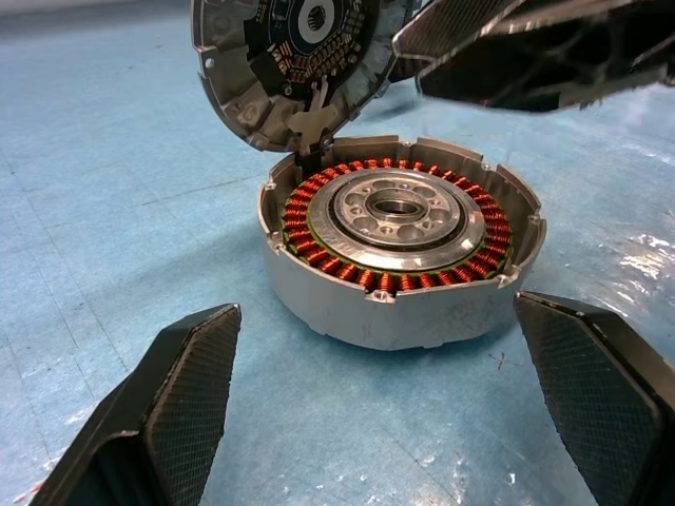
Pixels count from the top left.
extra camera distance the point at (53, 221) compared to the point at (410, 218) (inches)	1.4
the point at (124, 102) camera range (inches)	10.5
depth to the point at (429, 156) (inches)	6.8
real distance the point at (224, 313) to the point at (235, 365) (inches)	1.5
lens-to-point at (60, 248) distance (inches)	6.5
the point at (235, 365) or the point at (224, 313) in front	point at (224, 313)
